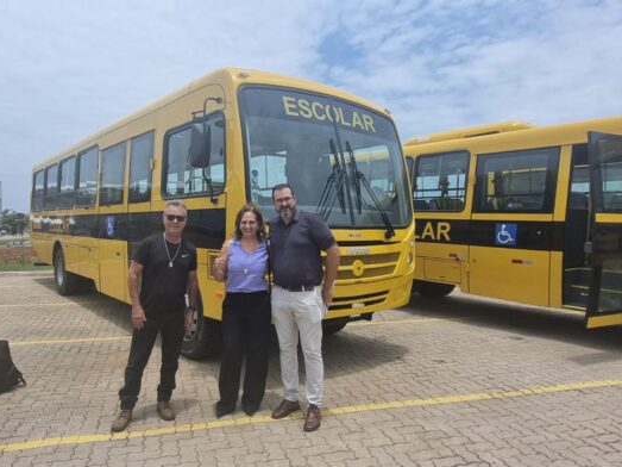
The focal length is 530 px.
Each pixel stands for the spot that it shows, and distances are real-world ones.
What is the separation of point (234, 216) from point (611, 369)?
4.41m

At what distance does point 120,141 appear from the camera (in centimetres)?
759

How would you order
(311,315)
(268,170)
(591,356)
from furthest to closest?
1. (591,356)
2. (268,170)
3. (311,315)

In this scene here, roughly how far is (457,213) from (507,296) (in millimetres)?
1555

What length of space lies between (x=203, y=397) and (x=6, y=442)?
1629 millimetres

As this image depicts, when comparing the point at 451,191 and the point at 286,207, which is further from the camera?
the point at 451,191

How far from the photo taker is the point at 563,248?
733 cm

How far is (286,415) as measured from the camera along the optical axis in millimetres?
4324

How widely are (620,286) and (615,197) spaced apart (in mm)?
1071

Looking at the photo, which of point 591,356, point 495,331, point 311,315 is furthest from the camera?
point 495,331

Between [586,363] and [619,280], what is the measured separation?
1.12m

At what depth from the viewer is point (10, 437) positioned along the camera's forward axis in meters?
3.78

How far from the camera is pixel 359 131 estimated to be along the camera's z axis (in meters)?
5.97

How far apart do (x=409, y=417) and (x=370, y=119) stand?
132 inches

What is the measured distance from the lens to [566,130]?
7.47 metres

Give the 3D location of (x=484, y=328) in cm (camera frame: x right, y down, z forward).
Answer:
(261, 143, 819)

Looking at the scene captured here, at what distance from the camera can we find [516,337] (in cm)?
755

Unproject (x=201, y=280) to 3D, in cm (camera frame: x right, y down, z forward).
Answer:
(-116, 49, 550)

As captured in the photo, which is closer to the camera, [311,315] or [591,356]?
[311,315]

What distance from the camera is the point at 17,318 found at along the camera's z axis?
8.30 meters

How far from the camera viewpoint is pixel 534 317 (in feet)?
30.4

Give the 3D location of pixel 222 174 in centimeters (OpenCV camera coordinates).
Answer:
(-86, -58, 511)

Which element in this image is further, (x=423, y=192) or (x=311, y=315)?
(x=423, y=192)
